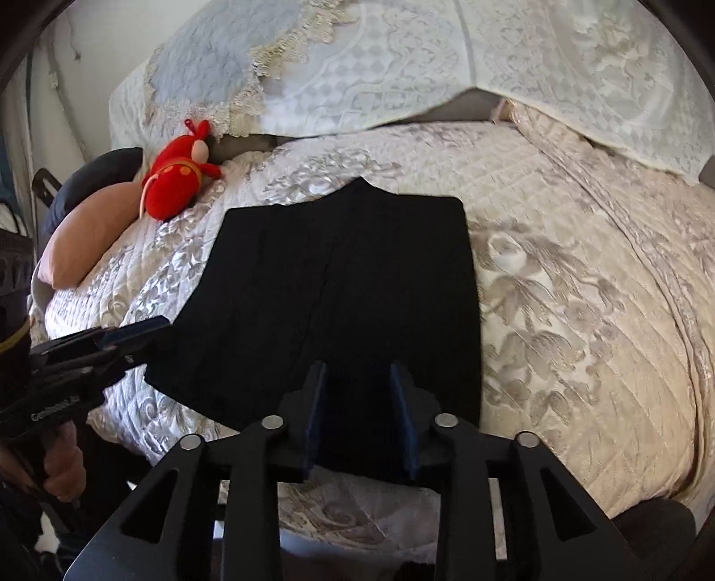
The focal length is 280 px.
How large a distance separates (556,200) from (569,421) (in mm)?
211

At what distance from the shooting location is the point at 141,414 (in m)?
0.16

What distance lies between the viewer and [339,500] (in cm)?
11.0

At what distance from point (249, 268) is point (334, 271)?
0.06 meters

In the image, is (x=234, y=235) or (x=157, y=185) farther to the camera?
(x=157, y=185)

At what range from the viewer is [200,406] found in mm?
136

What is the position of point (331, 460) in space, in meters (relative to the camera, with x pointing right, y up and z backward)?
(-0.011, -0.075, -0.113)

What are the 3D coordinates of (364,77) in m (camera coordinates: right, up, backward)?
(0.018, 0.427, -0.399)

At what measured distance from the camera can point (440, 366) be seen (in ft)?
0.41

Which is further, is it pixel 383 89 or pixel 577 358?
pixel 383 89

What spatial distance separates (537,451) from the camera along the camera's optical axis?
5.6cm

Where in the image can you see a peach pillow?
(85, 233)

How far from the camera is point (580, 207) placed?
189 mm

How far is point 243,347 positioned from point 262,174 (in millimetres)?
398

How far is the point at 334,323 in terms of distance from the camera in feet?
0.49

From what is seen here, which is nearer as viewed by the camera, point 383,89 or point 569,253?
point 569,253

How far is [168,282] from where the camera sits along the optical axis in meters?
0.26

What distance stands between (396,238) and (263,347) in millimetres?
111
